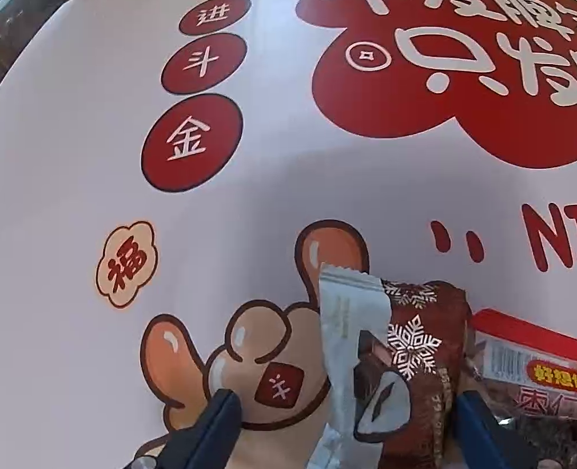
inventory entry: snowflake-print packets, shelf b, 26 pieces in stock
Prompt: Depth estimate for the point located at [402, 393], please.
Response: 9.4 centimeters

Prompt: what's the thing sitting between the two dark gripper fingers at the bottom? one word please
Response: snack

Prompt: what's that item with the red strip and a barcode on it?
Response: it's a packaged item in a shiny wrapper, partly cut off by the edge of the photo.

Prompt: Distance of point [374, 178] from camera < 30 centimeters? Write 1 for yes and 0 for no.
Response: 1

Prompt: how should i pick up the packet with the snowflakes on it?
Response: grip it gently so it doesn't get crushed

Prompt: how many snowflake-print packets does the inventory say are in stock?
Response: the inventory lists 26 pieces in stock.

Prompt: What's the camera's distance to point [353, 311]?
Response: 10.9 centimeters

